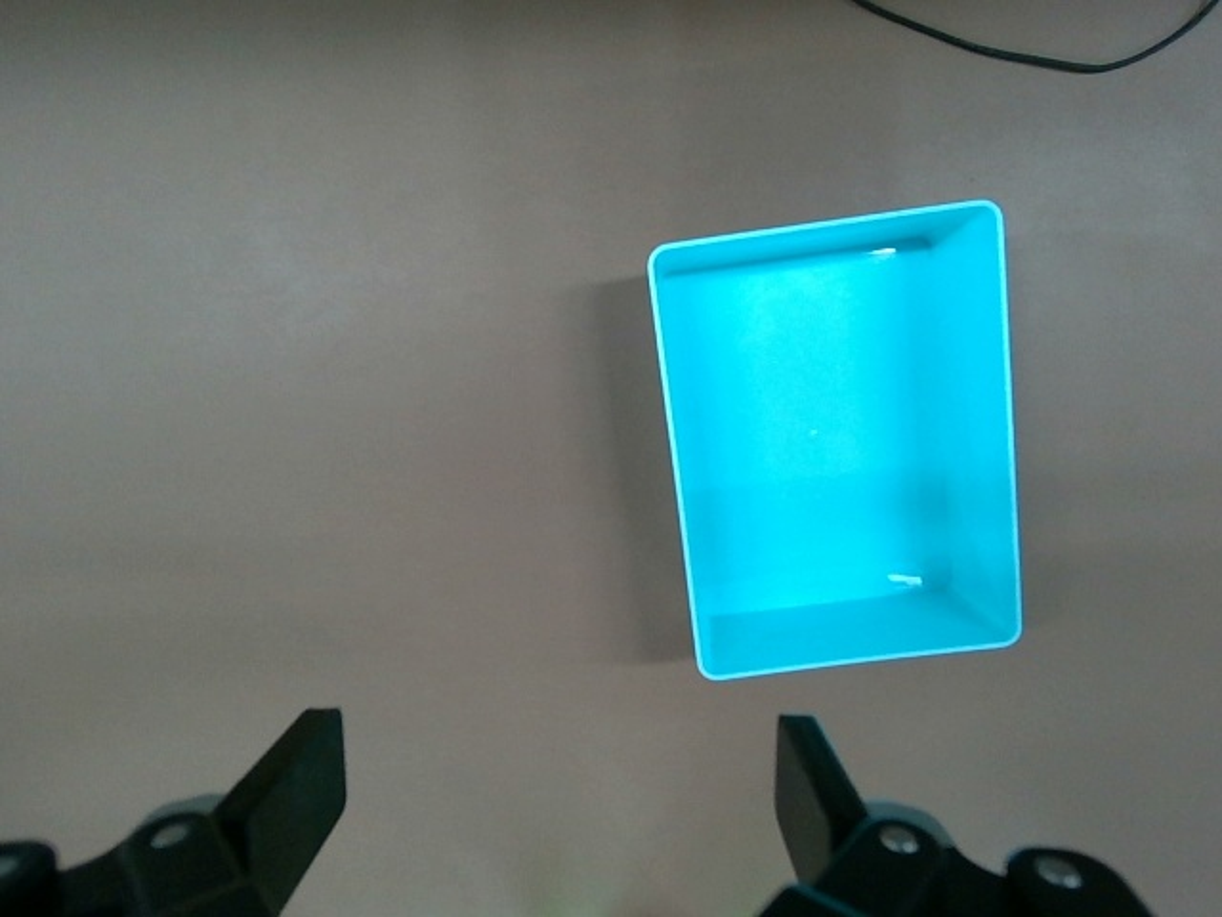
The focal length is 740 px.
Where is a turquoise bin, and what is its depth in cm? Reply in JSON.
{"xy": [833, 354], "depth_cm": 61.1}
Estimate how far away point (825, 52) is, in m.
0.575
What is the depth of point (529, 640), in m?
0.664
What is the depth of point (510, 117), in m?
0.592
